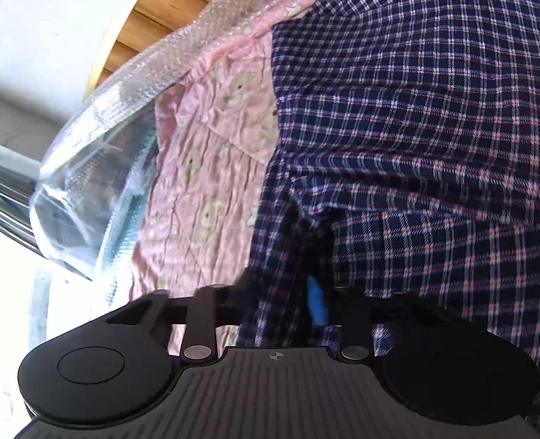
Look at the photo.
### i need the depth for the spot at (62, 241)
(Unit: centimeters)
The spot at (62, 241) sits about 60.5 centimeters away.

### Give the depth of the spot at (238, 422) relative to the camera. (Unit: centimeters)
Estimated at 3.7 centimeters.

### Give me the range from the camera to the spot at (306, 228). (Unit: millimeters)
That's 137 millimeters.

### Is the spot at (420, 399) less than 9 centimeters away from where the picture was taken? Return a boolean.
True

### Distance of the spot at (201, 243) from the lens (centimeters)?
The depth is 25.1 centimeters.

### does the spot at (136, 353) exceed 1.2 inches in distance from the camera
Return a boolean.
True

